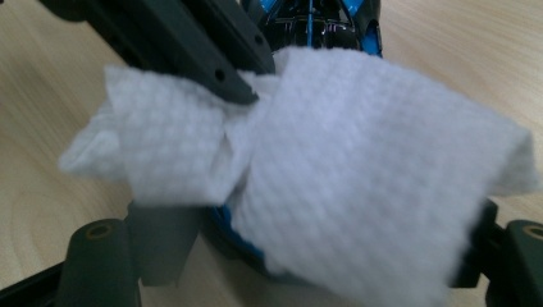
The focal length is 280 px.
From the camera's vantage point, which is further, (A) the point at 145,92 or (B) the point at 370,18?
(B) the point at 370,18

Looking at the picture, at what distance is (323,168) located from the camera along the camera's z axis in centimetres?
6.0

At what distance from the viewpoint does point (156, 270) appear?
70 millimetres

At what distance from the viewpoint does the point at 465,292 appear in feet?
0.295

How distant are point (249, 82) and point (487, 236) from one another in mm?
66

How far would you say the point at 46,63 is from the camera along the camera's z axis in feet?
0.482

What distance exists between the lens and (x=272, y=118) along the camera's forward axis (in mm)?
67

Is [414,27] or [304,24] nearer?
[304,24]

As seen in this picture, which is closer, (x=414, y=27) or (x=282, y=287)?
(x=282, y=287)

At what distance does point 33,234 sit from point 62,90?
73mm

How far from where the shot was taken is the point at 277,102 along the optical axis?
0.068 meters

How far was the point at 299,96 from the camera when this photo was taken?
0.068 metres

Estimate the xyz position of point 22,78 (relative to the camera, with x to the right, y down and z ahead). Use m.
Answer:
(-0.127, -0.038, 0.141)

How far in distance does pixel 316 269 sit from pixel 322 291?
0.043 metres

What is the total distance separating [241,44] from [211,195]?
0.121 feet

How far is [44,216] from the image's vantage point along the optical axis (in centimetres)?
10.4

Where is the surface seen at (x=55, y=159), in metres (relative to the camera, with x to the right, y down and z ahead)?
(-0.091, 0.003, 0.117)
